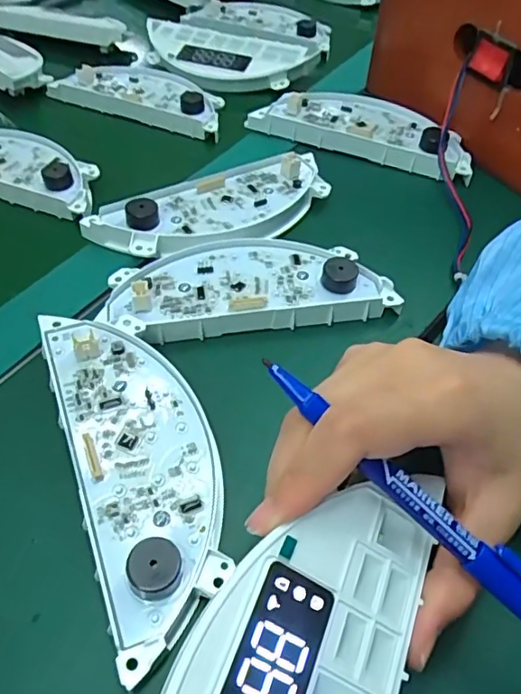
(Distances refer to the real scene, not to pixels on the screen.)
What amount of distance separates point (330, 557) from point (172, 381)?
5.27 inches

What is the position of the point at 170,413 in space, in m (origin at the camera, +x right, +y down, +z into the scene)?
(-0.044, 0.032, 0.271)

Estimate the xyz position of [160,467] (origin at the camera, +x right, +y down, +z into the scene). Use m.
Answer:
(-0.046, 0.055, 0.254)

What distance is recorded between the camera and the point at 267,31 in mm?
623

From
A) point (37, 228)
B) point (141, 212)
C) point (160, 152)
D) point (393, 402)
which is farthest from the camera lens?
point (160, 152)

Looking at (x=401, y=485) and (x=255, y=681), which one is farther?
(x=401, y=485)

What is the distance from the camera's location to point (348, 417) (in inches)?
6.70

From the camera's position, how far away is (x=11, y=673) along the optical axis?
217 millimetres

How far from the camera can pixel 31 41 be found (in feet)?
2.050

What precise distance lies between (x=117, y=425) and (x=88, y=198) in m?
0.217

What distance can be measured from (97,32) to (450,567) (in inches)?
24.35

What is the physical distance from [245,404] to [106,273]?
12.3cm

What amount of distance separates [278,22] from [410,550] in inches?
24.51

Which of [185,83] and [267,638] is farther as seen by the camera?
[185,83]

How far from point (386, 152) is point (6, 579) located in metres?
0.385

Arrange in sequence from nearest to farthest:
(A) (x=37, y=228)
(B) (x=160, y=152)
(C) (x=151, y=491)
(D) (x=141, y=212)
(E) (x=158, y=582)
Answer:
(E) (x=158, y=582)
(C) (x=151, y=491)
(D) (x=141, y=212)
(A) (x=37, y=228)
(B) (x=160, y=152)

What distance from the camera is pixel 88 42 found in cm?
60.4

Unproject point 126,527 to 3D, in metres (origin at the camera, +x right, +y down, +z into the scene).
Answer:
(-0.056, 0.076, 0.237)

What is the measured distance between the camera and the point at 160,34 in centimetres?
59.4

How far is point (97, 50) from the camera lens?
2.033 feet

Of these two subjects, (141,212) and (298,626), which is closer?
(298,626)

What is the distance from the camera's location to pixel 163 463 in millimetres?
255

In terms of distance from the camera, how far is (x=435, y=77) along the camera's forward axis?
51.9cm
